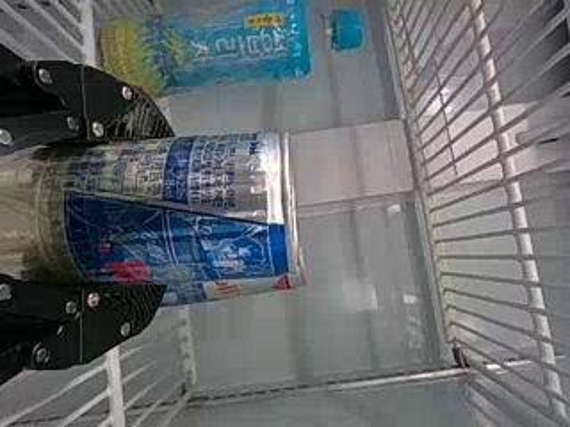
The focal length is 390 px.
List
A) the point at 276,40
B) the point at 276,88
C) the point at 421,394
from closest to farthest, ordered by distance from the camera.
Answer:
the point at 276,40 < the point at 421,394 < the point at 276,88

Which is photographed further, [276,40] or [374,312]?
[374,312]

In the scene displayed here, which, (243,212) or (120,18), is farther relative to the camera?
(120,18)

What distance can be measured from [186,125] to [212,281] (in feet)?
1.22

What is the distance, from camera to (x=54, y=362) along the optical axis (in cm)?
11.6

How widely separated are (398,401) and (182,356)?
0.735 ft

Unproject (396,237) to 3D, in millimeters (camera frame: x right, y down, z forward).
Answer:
(127, 27, 436)

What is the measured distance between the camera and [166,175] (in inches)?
5.09

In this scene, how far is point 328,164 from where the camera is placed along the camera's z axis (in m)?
0.44

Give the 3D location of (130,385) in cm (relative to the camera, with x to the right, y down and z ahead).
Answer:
(-16.6, 18.5, 42.1)

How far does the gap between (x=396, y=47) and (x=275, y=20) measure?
8.16 inches

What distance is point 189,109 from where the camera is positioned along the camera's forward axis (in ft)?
1.54

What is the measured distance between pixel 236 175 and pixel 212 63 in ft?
0.69

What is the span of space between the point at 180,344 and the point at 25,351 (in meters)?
0.33

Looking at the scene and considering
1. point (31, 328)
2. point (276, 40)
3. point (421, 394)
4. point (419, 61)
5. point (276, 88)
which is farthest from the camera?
point (276, 88)

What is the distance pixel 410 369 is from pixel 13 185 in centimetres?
39.0

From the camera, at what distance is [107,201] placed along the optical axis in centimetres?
13.0

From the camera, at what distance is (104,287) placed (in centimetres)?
13.3

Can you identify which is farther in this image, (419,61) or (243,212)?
(419,61)

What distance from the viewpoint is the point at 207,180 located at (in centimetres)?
12.5

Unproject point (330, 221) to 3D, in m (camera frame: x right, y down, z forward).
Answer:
(0.052, 0.009, 0.442)

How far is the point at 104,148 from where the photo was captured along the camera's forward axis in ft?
0.46

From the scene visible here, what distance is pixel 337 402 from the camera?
0.35m
